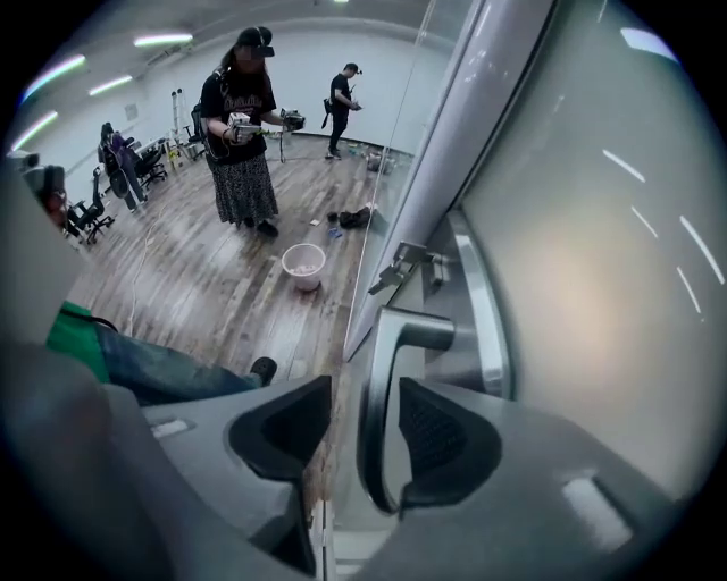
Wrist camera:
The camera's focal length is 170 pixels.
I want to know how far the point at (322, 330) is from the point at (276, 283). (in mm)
501 millimetres.
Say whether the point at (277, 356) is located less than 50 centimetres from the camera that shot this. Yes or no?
No.
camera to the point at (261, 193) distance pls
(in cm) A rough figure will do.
120 centimetres.
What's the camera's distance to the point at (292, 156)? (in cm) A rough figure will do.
240 centimetres.
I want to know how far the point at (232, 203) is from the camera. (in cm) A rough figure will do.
111 centimetres.
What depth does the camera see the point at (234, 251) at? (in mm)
1241 millimetres.
